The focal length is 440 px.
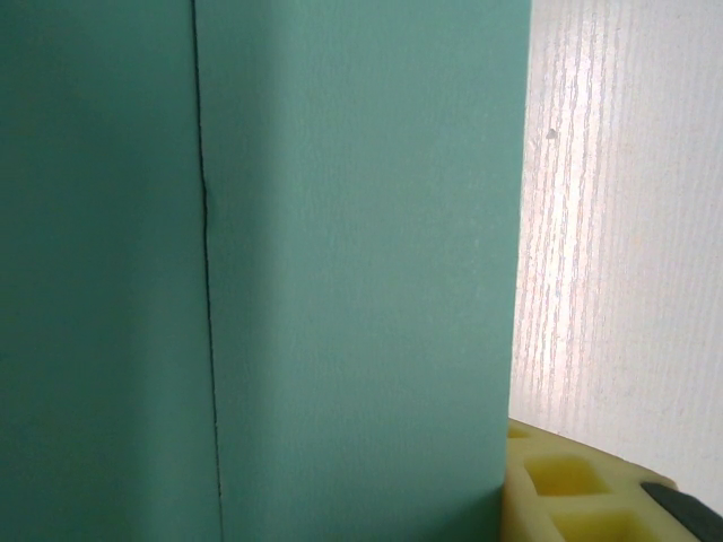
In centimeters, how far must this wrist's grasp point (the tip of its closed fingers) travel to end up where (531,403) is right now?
10.9

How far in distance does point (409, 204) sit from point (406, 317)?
1.6 cm

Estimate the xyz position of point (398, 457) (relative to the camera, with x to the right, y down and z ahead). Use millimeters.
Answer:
(6, 27, 64)

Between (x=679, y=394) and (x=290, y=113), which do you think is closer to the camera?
(x=290, y=113)

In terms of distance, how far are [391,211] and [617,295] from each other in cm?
14.9

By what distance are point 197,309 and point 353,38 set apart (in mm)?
41

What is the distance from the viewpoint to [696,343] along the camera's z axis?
17.7 cm

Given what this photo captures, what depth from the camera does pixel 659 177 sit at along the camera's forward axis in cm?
16.6

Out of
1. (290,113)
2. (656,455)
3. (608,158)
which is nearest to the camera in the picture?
(290,113)

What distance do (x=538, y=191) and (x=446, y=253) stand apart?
11.7 centimetres

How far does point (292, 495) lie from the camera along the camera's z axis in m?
0.06

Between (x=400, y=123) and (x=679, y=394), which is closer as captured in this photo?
(x=400, y=123)

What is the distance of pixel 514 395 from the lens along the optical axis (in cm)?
17.5

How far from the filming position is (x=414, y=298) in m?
0.06

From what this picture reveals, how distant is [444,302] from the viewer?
2.49 inches

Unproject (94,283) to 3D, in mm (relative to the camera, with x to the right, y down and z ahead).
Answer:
(-35, 2, 58)

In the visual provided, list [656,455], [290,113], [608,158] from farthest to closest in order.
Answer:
[656,455] → [608,158] → [290,113]

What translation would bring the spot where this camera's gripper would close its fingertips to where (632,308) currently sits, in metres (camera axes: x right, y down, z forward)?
(0.106, -0.020, 0.080)

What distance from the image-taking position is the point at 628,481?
62mm

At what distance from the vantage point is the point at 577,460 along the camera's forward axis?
2.72 inches

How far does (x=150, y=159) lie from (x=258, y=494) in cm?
4.8

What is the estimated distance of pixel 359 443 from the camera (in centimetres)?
6.3

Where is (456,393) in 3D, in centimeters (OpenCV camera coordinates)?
(1.5, 1.8, 6.5)

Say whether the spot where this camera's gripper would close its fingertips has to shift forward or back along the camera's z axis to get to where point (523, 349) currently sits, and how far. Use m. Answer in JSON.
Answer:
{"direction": "forward", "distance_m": 0.079}

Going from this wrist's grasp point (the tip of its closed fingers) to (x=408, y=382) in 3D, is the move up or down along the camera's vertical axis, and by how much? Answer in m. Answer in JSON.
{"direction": "up", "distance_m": 0.019}

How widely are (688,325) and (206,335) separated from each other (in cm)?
19.2

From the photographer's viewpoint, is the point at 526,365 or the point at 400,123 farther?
the point at 526,365
